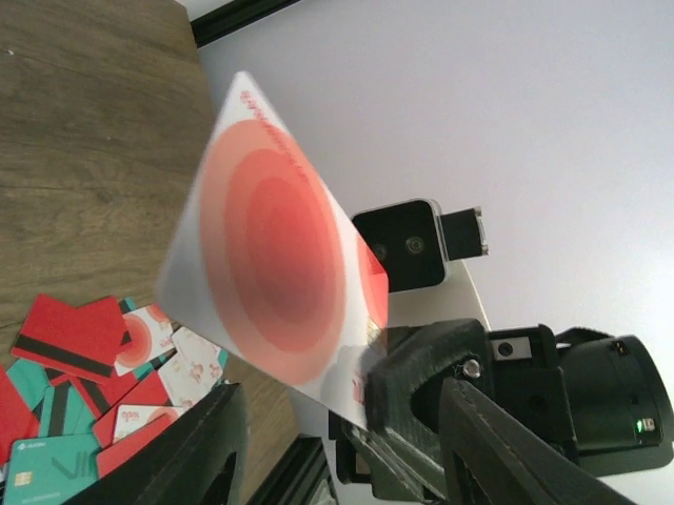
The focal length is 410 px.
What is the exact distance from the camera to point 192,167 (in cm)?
56.9

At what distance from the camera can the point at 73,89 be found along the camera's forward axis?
0.415 m

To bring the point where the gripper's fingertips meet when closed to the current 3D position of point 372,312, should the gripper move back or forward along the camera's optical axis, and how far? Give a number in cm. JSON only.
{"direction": "forward", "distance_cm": 2.9}

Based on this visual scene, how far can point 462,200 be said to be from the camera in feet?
2.023

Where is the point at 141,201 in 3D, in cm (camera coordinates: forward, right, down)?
(46.9, -22.8, -6.3)

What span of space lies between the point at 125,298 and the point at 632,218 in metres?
0.640

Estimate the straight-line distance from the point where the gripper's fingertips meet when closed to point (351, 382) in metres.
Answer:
0.009

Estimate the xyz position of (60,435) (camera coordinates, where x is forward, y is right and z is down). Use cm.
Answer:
(33.0, -22.7, 14.5)

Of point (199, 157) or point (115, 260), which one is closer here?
point (115, 260)

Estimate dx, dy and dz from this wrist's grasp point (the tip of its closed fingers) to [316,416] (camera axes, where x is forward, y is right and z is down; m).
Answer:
(0.628, -0.044, 0.246)

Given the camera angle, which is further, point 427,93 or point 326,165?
point 326,165

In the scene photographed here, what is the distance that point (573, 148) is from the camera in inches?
22.34

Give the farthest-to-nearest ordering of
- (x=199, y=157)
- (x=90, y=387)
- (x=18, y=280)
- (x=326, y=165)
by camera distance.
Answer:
(x=326, y=165) > (x=199, y=157) > (x=90, y=387) > (x=18, y=280)

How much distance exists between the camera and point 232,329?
0.069 meters

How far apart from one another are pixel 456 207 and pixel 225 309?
590 mm

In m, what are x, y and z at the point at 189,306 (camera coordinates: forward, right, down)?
(0.061, -0.023, 0.008)

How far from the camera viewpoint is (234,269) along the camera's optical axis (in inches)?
2.81

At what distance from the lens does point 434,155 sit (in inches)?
24.46

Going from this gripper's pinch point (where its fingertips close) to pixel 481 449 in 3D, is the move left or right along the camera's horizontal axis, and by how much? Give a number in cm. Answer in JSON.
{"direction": "right", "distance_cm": 2.3}

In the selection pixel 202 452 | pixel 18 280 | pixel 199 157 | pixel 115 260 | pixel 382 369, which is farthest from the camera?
pixel 199 157

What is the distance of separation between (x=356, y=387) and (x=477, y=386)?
0.235 ft

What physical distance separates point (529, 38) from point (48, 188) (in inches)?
24.02

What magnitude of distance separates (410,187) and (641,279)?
1.136ft

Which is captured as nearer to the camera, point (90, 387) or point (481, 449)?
point (481, 449)

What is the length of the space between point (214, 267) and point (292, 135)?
65.0 centimetres

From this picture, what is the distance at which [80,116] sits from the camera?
1.364 ft

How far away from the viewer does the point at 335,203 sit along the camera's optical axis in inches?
4.44
